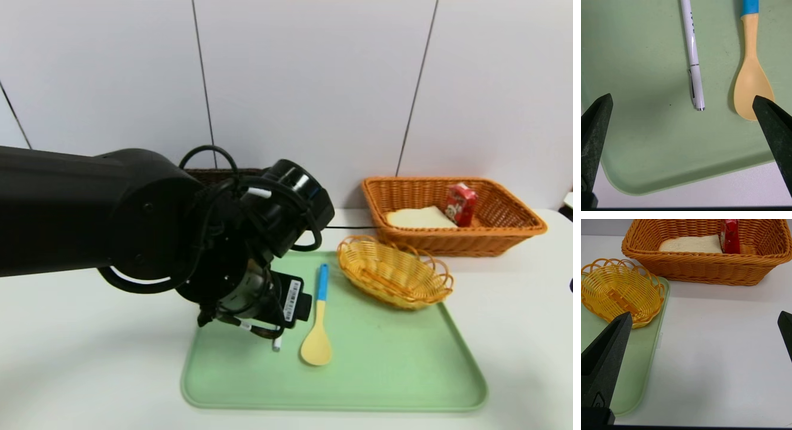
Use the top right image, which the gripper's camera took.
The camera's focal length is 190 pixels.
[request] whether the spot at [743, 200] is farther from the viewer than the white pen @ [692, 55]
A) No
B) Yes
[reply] B
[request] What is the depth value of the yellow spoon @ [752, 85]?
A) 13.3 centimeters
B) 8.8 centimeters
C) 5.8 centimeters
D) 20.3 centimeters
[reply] D
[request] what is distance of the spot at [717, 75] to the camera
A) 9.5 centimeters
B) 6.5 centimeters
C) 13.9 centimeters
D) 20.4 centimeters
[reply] D
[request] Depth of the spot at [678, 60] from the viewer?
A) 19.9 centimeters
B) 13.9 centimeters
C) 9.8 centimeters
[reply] A
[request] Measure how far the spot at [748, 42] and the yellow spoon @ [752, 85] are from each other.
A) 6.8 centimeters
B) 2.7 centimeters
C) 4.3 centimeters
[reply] C
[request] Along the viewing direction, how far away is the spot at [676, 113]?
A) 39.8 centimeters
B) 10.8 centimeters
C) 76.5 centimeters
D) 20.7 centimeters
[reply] D
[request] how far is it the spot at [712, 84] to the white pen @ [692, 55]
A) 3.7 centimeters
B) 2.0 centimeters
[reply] A
